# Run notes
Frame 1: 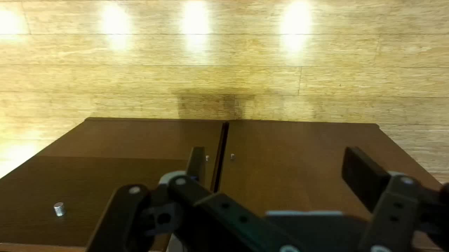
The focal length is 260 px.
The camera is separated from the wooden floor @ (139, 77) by 1.223 metres.
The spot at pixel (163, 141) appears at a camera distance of 1.089 metres.
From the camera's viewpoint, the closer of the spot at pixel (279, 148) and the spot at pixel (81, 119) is the spot at pixel (279, 148).
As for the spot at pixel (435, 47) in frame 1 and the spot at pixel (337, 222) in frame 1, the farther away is the spot at pixel (435, 47) in frame 1.
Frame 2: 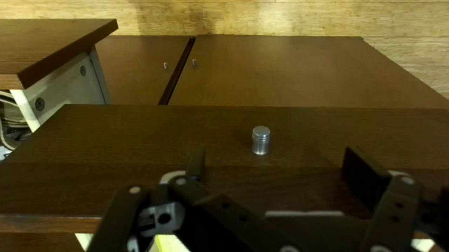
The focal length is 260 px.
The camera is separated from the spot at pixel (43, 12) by 1.096 metres.
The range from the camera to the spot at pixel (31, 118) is 0.274 metres.
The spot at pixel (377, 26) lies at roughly 1.119 metres from the camera.
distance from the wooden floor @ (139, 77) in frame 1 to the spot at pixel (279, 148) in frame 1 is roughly 0.727 metres
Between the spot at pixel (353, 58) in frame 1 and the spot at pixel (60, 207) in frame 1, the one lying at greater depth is the spot at pixel (353, 58) in frame 1.
